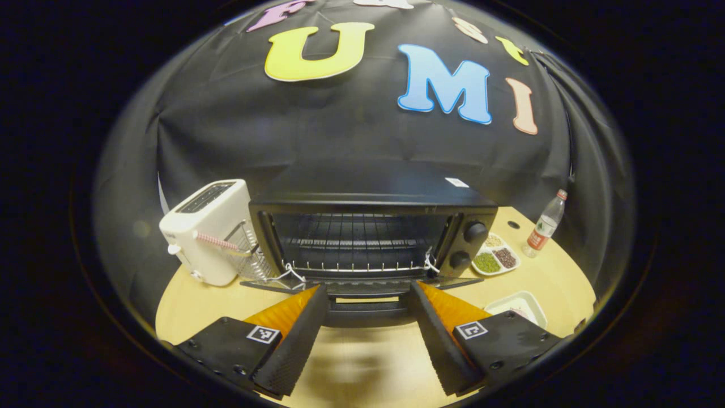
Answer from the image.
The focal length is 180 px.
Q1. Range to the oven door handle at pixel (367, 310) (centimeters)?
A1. Around 13.4 centimeters.

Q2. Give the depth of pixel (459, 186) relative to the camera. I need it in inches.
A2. Around 10.5 inches.

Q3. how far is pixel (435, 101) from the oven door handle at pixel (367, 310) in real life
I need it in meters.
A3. Around 0.577 meters.

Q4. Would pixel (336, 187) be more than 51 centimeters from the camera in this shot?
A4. Nope.

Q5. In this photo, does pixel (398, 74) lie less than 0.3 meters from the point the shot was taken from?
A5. Nope.

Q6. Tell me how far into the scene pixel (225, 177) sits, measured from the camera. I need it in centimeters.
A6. Around 47.2 centimeters.

